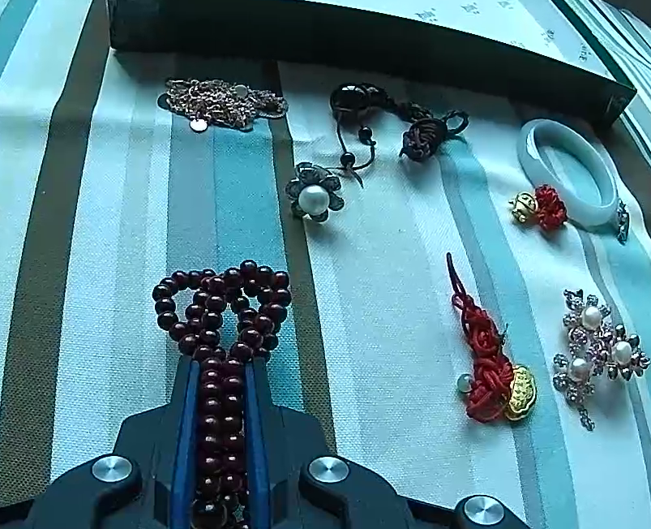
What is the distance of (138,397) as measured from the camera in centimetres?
13.2

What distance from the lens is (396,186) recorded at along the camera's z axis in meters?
0.21

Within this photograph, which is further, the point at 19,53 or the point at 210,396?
the point at 19,53

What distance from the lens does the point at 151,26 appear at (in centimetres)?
19.8

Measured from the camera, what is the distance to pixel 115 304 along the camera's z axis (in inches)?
5.69

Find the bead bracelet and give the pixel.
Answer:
(223,328)

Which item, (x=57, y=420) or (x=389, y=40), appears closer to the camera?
(x=57, y=420)

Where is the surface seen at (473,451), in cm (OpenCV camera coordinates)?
(5.2, 6.1, 15.4)

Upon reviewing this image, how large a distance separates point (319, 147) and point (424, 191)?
48mm

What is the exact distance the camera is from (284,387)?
5.82 inches

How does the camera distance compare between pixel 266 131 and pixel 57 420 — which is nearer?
pixel 57 420

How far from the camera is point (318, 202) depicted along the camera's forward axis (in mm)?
175

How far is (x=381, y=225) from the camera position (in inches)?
7.58

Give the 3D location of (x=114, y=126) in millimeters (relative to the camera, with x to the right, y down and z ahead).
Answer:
(-82, -56, 180)

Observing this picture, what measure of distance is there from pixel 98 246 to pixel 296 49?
0.455ft

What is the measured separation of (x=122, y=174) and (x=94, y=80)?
5.9 centimetres

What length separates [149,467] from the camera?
2.98 inches

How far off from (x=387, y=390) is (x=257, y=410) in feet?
0.23
